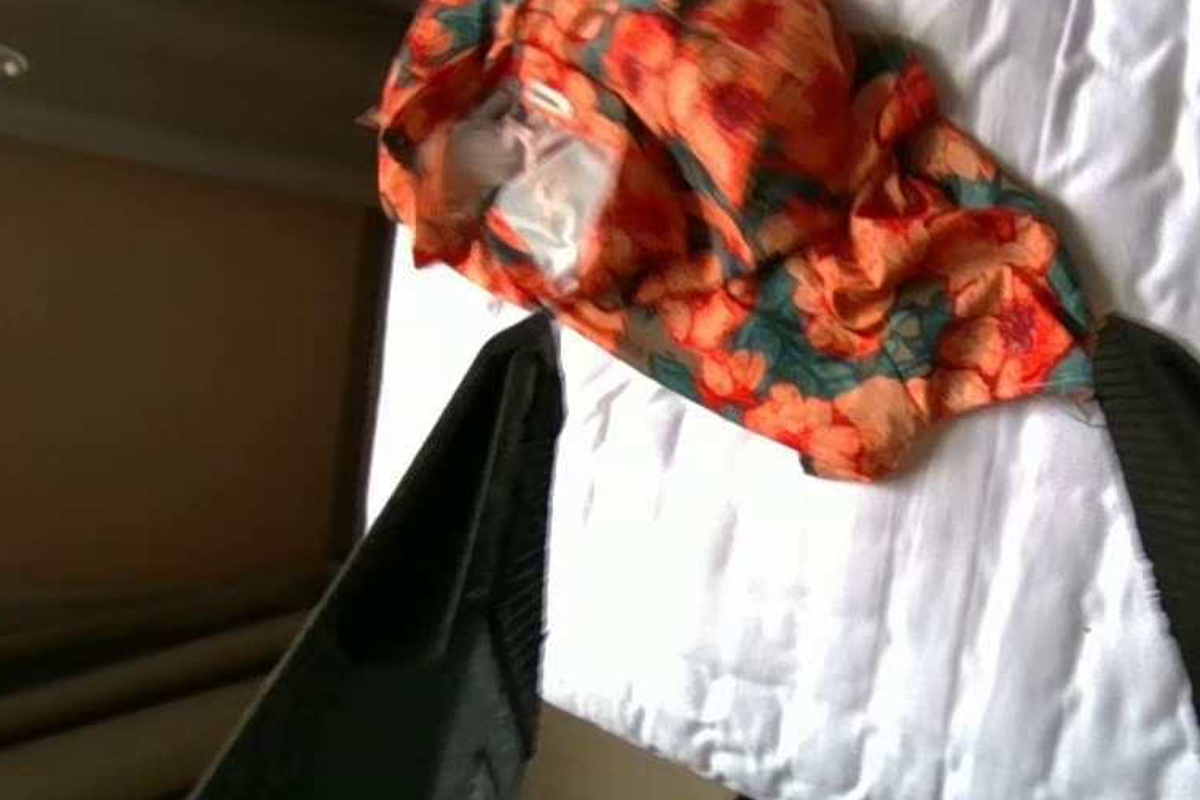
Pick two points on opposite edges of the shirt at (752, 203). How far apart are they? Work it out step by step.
Physical size ≈ 28.9 cm
Opposite edges: (658, 381), (848, 25)
Size in pixels = √((848 − 658)² + (381 − 25)²) = 404 px
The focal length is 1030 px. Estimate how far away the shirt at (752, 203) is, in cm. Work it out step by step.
Distance = focal length × physical size ÷ size in pixels = 1030 × 28.9 ÷ 404 = 73.7 cm
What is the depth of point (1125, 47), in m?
0.635
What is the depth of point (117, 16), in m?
1.437
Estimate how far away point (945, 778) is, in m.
0.685
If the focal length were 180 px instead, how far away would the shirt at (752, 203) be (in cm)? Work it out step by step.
Distance = focal length × physical size ÷ size in pixels = 180 × 28.9 ÷ 404 = 12.9 cm
